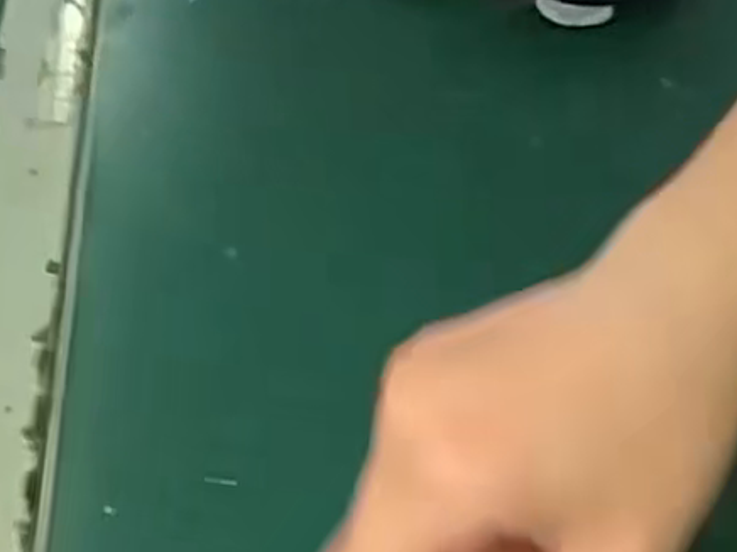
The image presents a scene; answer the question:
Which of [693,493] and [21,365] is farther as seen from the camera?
[21,365]

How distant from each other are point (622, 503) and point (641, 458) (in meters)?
0.012

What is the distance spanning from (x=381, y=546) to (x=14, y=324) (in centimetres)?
17.7

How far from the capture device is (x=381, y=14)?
20.21 inches

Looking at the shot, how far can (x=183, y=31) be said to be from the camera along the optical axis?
0.493 meters

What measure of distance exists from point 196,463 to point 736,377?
6.54 inches

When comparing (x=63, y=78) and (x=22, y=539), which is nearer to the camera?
(x=22, y=539)

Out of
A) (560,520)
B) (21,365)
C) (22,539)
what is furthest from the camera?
(21,365)

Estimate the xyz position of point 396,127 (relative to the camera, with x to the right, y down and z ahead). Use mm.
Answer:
(12, -61, 469)

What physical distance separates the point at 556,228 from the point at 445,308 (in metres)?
0.056

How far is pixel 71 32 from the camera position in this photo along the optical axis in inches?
19.49

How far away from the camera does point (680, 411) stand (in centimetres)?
26.8

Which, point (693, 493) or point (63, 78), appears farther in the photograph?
point (63, 78)

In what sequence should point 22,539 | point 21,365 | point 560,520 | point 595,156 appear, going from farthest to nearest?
point 595,156 > point 21,365 > point 22,539 > point 560,520

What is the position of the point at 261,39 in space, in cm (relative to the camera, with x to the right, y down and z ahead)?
(-4.6, -10.3, 49.6)

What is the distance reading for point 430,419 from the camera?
0.271 m

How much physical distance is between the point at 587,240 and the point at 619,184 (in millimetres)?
26

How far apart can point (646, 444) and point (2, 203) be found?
0.865ft

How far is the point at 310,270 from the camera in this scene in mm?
416

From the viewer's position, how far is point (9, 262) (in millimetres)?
405

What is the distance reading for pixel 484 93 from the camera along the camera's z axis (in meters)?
0.484

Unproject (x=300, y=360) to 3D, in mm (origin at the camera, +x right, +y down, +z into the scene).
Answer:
(-23, 29, 393)

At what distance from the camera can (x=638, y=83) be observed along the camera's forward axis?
0.481 metres
